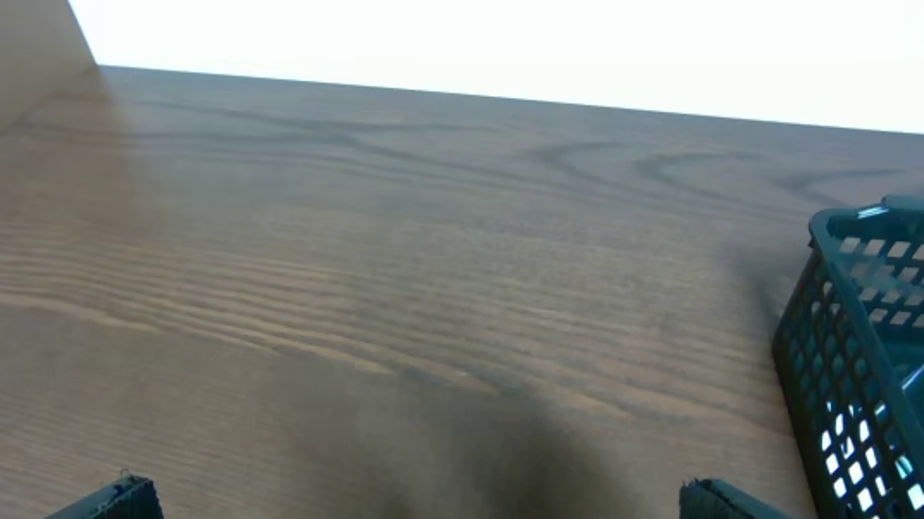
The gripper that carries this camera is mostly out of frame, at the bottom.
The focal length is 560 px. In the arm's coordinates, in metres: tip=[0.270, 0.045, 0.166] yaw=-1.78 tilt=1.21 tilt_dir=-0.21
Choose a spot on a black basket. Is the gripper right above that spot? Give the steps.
Black basket: pixel (867, 337)
Going straight down, the gripper lands: below the picture
Offset right in the picture ≈ 0.193 m
Offset up in the picture ≈ 0.115 m
Picture right, in the arm's axes = (cos(yaw), sin(yaw)) = (cos(-1.78), sin(-1.78)) = (-0.208, -0.978)
Picture up, in the arm's axes = (-sin(yaw), cos(yaw)) = (0.978, -0.208)
Move = offset right × picture right + offset up × picture up = 0.193 × (-0.208, -0.978) + 0.115 × (0.978, -0.208) = (0.072, -0.213) m
Goal = tip + move = (0.270, 0.045) + (0.072, -0.213) = (0.342, -0.168) m
Distance to move = √(0.072² + (-0.213)²) = 0.225 m
Lined up (within 0.02 m)? 0.225 ≥ 0.02, so no
